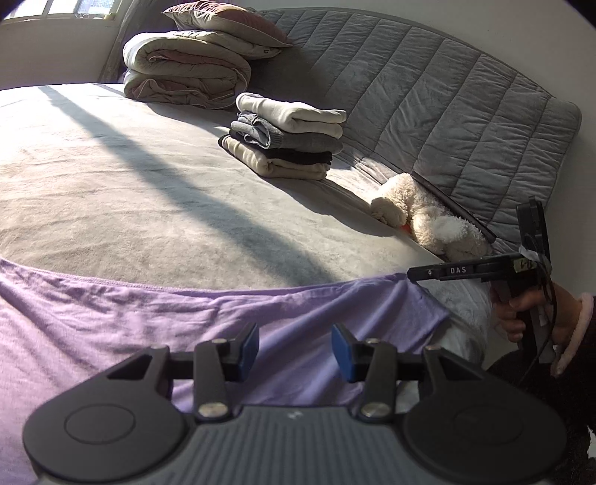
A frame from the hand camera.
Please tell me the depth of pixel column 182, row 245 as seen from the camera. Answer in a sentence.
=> It's 243 mm away.
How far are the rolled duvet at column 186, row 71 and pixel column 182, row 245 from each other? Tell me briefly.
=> Best guess: 930 mm.
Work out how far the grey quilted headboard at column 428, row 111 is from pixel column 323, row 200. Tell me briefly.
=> About 526 mm.
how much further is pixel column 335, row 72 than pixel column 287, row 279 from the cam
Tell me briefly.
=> Roughly 588 mm farther from the camera.
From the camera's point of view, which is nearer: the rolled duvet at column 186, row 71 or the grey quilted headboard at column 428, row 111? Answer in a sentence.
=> The closer one is the grey quilted headboard.
